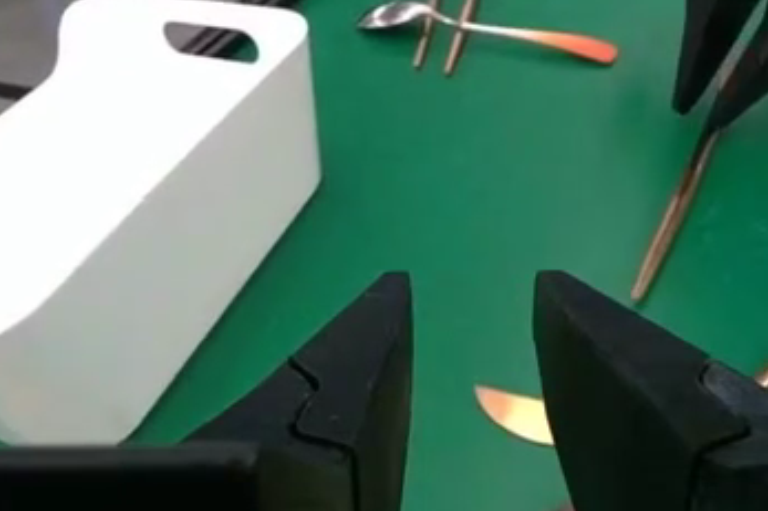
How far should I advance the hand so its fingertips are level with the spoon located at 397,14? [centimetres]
37.3 cm
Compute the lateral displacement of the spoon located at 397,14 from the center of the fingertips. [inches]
left 0.7 in
